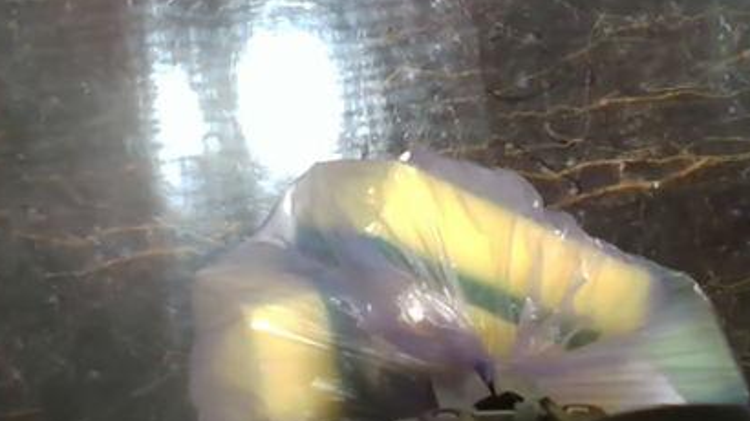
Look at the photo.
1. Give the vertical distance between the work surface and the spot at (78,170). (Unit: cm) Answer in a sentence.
Its height is 0.0 centimeters.
